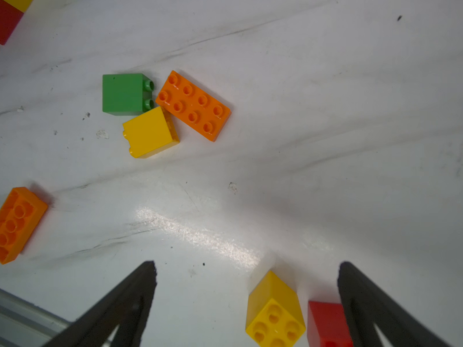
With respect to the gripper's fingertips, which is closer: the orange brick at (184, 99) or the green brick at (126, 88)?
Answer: the orange brick
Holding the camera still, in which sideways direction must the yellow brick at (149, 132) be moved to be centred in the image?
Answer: right
